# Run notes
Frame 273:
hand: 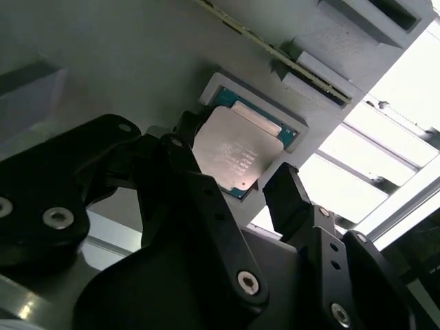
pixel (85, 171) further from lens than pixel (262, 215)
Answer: Nope
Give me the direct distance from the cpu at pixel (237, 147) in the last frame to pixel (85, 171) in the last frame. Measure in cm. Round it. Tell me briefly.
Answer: About 8 centimetres apart.
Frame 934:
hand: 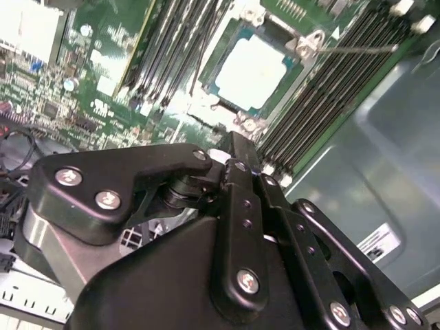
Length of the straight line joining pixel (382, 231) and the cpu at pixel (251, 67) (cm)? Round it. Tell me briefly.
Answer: 14 centimetres or so.
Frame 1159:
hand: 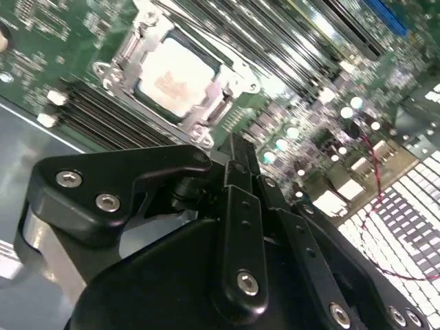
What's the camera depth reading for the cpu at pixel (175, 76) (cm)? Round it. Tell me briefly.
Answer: Roughly 19 centimetres from the viewpoint.
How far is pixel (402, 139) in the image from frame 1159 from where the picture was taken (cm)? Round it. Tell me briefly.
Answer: Maybe 20 centimetres.
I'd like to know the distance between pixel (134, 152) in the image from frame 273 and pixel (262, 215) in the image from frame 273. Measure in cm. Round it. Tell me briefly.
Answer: About 12 centimetres.
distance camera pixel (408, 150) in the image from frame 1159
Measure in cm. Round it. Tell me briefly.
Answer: Roughly 20 centimetres.
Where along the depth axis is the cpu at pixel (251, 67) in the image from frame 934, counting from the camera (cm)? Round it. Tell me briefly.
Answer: Looks like 20 centimetres.
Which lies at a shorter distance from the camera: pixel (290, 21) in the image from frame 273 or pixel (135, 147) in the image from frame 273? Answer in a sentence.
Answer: I'd say pixel (135, 147) in the image from frame 273.
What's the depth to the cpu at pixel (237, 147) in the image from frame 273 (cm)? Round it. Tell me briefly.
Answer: Depth: 15 centimetres.
